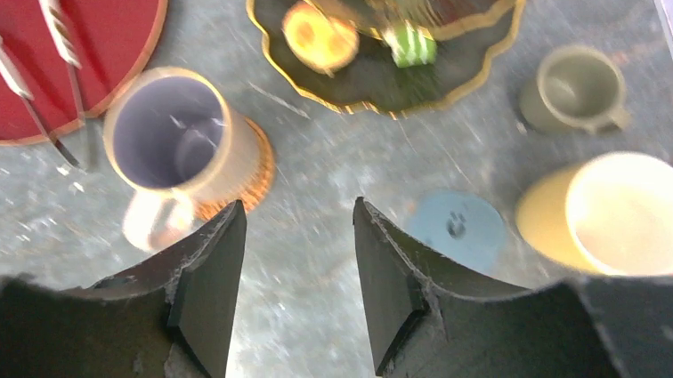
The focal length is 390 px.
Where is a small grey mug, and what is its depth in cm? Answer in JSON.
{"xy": [573, 95], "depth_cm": 34.5}
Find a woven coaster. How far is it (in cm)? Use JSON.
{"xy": [256, 189], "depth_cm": 36.6}
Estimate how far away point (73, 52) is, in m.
0.375
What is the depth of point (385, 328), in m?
0.088
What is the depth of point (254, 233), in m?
0.364
